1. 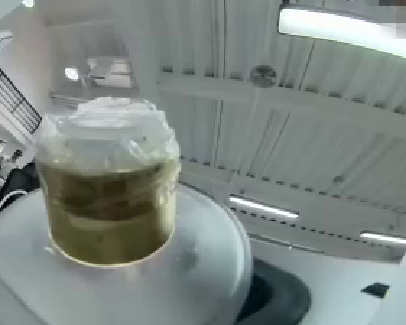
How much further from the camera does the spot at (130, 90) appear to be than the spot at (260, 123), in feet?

11.6

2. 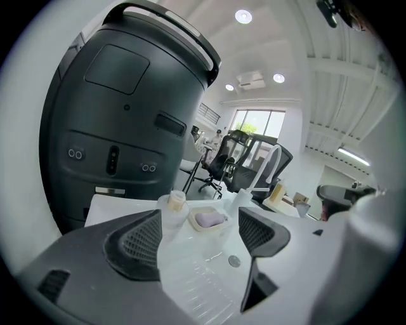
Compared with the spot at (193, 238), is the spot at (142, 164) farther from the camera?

Yes.

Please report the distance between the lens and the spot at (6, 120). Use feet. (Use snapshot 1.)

15.3

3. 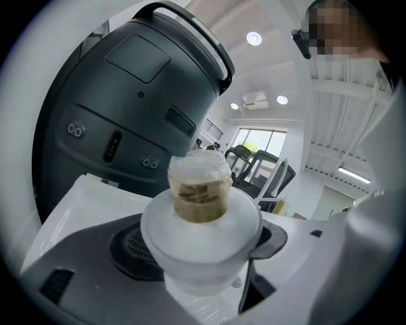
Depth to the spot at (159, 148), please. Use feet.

0.9

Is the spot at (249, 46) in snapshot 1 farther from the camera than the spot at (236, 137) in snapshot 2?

Yes.

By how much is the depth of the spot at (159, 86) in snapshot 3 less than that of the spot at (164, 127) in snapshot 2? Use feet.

0.2

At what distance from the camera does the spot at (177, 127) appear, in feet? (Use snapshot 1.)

10.0

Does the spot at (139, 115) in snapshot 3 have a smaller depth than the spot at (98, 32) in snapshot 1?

Yes.

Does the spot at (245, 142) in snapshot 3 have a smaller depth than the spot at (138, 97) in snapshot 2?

No.

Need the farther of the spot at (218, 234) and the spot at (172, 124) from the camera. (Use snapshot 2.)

spot at (172, 124)

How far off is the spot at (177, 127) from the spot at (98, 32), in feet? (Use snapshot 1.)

14.4

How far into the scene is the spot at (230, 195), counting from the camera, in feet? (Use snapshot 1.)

12.3

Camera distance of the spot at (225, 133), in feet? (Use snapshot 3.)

22.5

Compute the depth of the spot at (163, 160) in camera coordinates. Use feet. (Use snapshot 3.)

0.9

